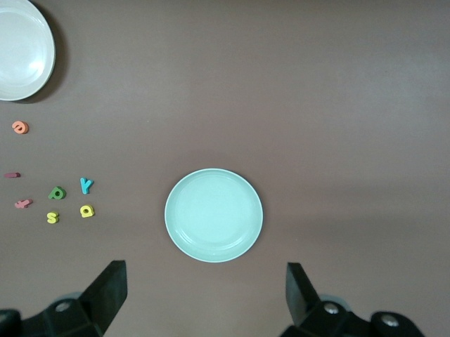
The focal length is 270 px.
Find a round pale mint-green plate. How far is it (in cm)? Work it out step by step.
Position in the image: (213, 214)
Opposite edges: (164, 215), (262, 215)
Size in the image = 262 - 164 = 98 px
Physical size ≈ 19.7 cm
Depth = focal length * physical size / size in the image = 270 * 19.7 / 98 = 54.3 cm
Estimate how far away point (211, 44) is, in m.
0.518
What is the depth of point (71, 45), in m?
0.530
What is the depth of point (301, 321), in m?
0.111
